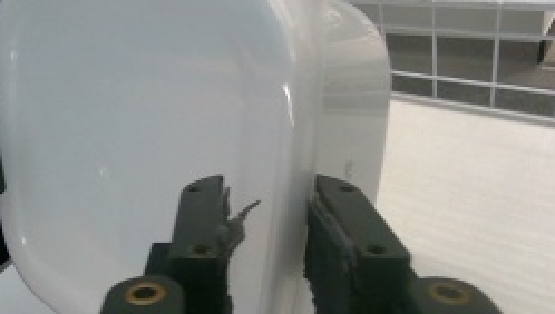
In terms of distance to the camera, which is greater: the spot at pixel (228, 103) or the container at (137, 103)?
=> the container at (137, 103)
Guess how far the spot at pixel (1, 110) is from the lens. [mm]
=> approximately 170mm
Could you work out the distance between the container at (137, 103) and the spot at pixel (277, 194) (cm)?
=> approximately 6.5cm
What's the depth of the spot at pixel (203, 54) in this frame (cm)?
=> approximately 11.7cm
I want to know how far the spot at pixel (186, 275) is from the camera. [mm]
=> approximately 71mm
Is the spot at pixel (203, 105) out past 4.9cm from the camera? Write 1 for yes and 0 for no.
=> 1
